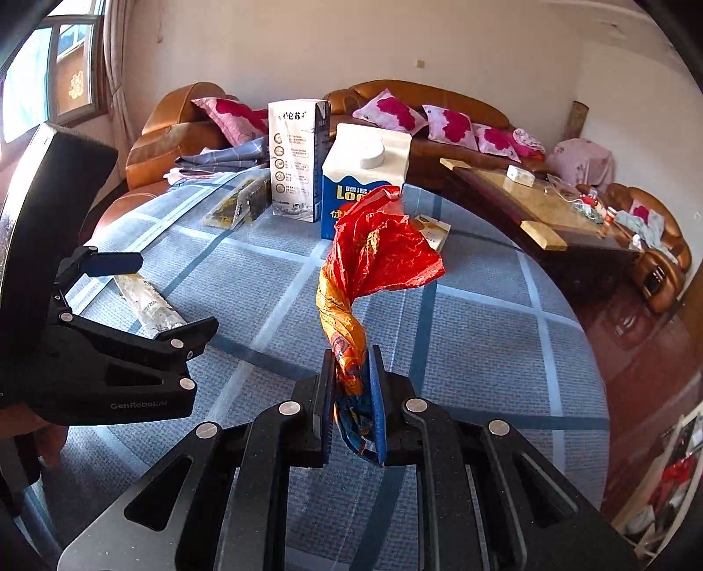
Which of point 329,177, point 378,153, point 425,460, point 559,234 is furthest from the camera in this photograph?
point 559,234

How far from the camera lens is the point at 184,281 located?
206 millimetres

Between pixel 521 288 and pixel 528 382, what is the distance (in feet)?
0.336

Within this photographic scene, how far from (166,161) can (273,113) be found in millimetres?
1082

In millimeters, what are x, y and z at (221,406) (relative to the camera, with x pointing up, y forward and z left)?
(-68, 134, 73)

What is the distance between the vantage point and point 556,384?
144mm

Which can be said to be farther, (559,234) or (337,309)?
(559,234)

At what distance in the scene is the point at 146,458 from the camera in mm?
99

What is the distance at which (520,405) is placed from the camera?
0.137 metres

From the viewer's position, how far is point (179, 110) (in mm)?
980

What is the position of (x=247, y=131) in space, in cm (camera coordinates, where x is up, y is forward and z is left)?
(83.5, 119.6, 53.2)

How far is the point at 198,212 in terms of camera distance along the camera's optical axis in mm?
285

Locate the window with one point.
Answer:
[66, 75]

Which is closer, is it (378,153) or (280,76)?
(378,153)

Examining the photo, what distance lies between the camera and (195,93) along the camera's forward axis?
108.0cm

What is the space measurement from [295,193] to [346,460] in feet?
0.810

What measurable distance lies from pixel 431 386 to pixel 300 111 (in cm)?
25.0

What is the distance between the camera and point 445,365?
0.165 metres
